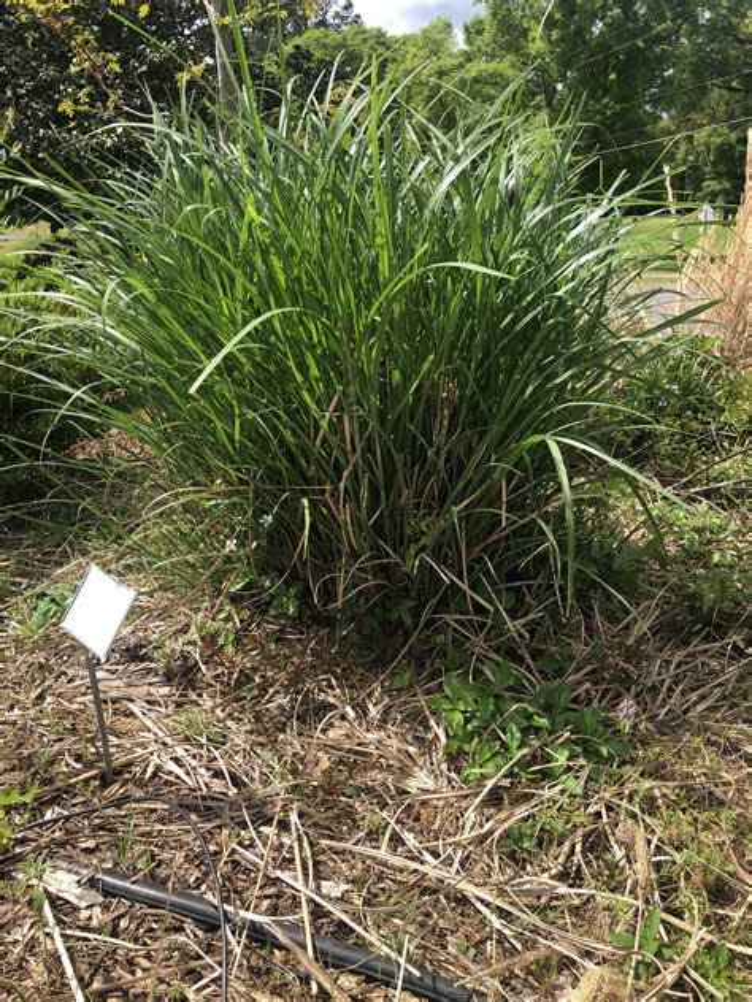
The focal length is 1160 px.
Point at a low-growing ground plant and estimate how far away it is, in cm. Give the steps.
Pixel: (522, 726)
Edges: (433, 706), (625, 752)
Apparent size = sqrt((625 - 433)**2 + (752 - 706)**2) = 197 px
Physical size ~ 32.6 cm
Depth = focal length * physical size / apparent size = 1160 * 32.6 / 197 = 192.0 cm
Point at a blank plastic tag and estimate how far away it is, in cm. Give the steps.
Pixel: (97, 612)
Edges: (88, 649), (108, 574)
Apparent size = sqrt((108 - 88)**2 + (649 - 574)**2) = 78 px
Physical size ~ 12.1 cm
Depth = focal length * physical size / apparent size = 1160 * 12.1 / 78 = 179.9 cm
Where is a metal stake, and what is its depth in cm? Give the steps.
Pixel: (100, 717)
Edges: (88, 652), (110, 784)
Apparent size = sqrt((110 - 88)**2 + (784 - 652)**2) = 134 px
Physical size ~ 21.0 cm
Depth = focal length * physical size / apparent size = 1160 * 21.0 / 134 = 181.8 cm
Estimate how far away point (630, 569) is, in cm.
220.2
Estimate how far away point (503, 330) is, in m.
1.961
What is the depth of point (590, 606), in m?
2.219
